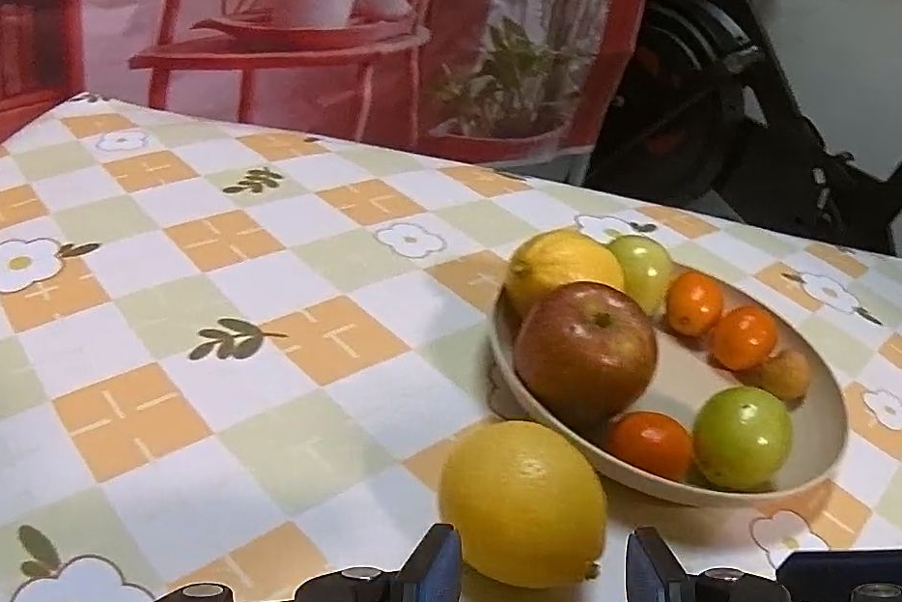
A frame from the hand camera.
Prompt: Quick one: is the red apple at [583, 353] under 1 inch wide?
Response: no

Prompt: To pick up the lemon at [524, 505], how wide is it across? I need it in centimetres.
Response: About 5.7 centimetres across.

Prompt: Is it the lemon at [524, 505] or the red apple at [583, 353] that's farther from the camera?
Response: The farther one is the red apple.

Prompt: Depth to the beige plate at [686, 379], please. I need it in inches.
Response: 15.3 inches.

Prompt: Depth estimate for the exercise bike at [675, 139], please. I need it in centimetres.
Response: The depth is 144.4 centimetres.

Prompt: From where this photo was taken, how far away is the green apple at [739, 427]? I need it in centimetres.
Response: The depth is 30.5 centimetres.

